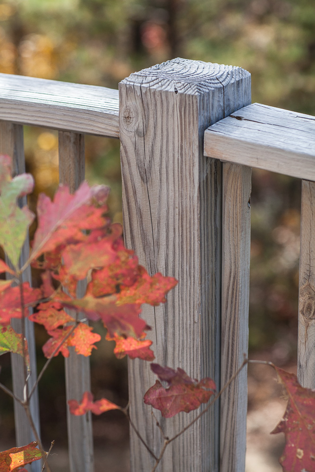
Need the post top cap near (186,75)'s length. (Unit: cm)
I'd say 12.1 centimetres.
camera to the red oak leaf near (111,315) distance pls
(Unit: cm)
The camera is 54.5 centimetres from the red oak leaf near (111,315).
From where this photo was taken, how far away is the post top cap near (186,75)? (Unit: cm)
Around 68.4 centimetres.
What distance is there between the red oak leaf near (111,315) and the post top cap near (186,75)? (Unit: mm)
Close to 261 millimetres.
